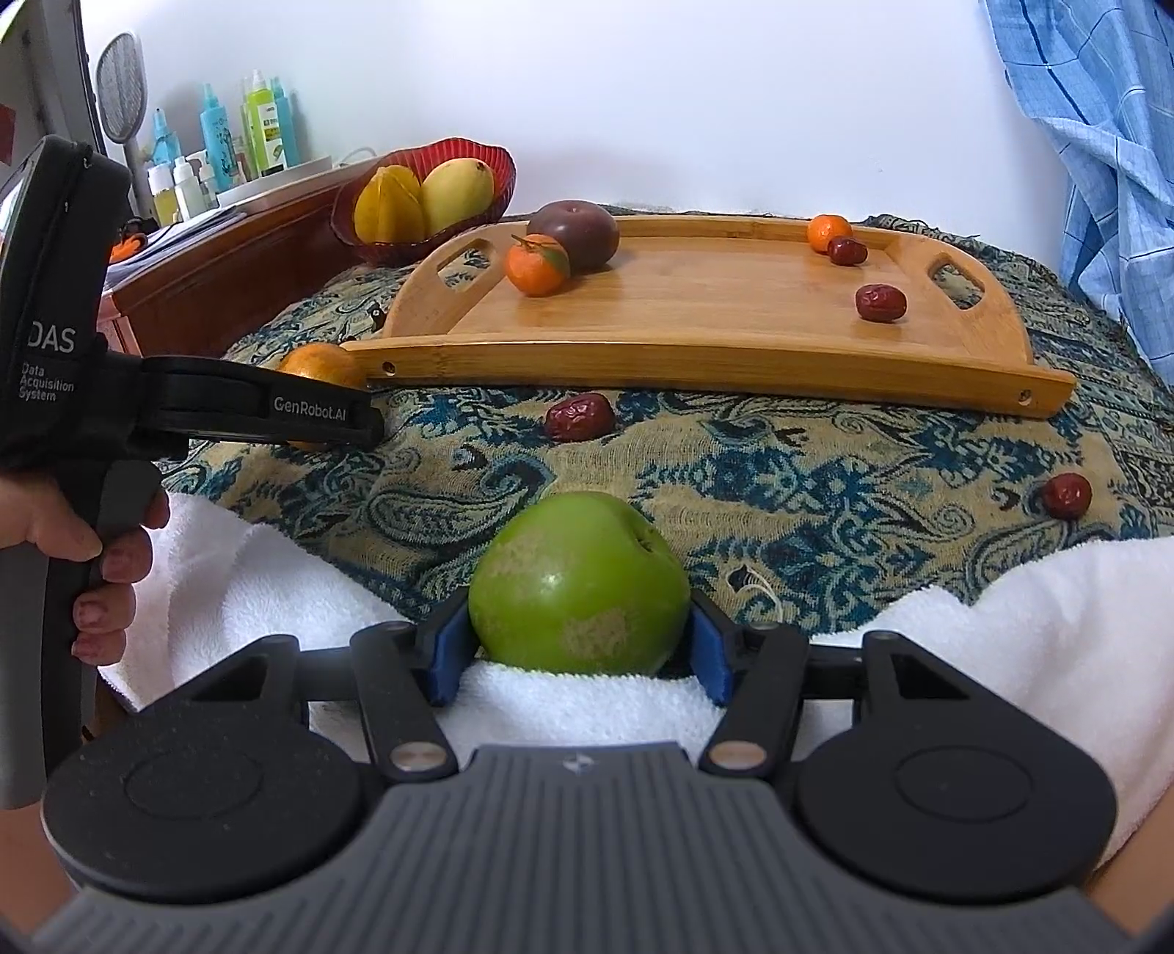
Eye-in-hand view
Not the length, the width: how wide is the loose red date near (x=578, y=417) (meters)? roughly 0.018m
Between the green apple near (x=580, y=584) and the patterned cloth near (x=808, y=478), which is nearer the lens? The green apple.
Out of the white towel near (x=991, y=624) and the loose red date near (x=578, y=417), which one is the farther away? the loose red date
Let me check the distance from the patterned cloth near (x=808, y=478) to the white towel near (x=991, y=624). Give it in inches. My estimate is 3.7in.
